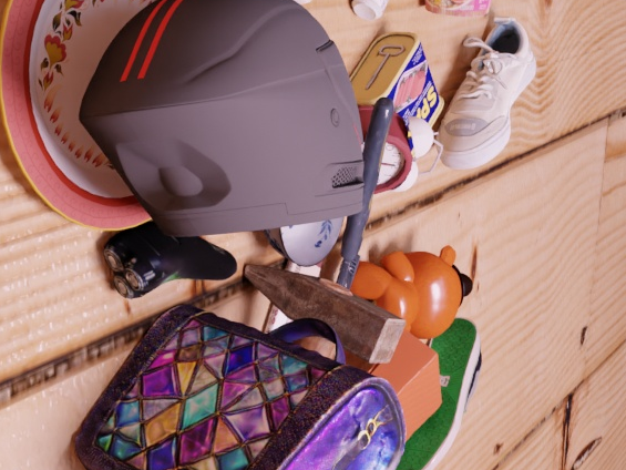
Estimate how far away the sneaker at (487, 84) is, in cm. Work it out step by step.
Edges: (510, 18), (466, 170)
Real span across the line of sight ≈ 18.8 cm
Span in pixels = sqrt((510 - 466)^2 + (170 - 18)^2) = 158 px
Focal length ≈ 1020 px
Depth = focal length * real span / span in pixels = 1020 * 18.8 / 158 = 121.4 cm
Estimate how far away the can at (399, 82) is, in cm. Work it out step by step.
Edges: (353, 67), (433, 142)
Real span across the line of sight ≈ 11.4 cm
Span in pixels = sqrt((433 - 353)^2 + (142 - 67)^2) = 110 px
Depth = focal length * real span / span in pixels = 1020 * 11.4 / 110 = 105.7 cm
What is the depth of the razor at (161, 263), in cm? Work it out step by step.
Edges: (111, 280), (233, 255)
Real span across the line of sight ≈ 10.2 cm
Span in pixels = sqrt((233 - 111)^2 + (280 - 255)^2) = 125 px
Depth = focal length * real span / span in pixels = 1020 * 10.2 / 125 = 83.2 cm
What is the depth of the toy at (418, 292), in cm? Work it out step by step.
Edges: (351, 289), (471, 289)
Real span across the line of sight ≈ 13.6 cm
Span in pixels = 471 - 351 = 120 px
Depth = focal length * real span / span in pixels = 1020 * 13.6 / 120 = 115.6 cm
